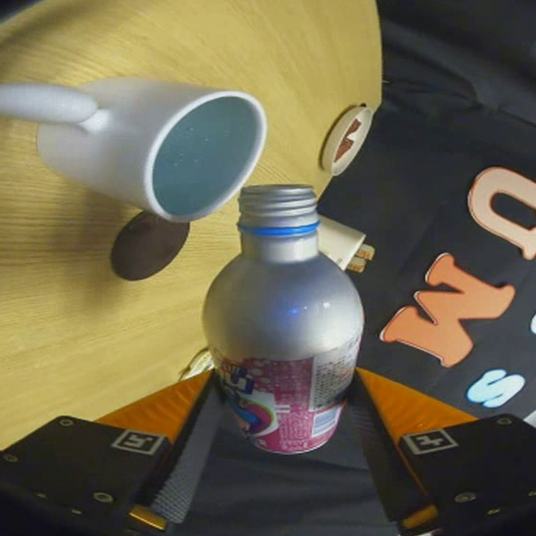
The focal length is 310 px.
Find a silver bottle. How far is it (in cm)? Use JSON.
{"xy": [280, 309], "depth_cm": 10.2}
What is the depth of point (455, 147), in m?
0.687
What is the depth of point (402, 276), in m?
0.712
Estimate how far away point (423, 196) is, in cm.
69.4
